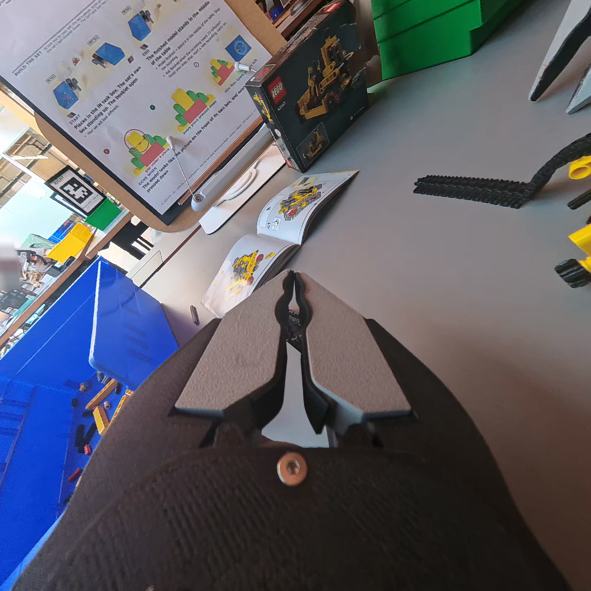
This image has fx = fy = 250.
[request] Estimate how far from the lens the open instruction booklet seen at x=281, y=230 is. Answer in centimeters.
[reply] 30
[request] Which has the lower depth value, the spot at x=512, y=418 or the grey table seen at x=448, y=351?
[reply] spot at x=512, y=418
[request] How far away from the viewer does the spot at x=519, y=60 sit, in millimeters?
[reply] 243
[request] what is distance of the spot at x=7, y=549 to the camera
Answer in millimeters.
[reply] 207
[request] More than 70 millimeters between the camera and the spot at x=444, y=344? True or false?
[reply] true
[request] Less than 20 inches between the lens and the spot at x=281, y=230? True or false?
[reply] true
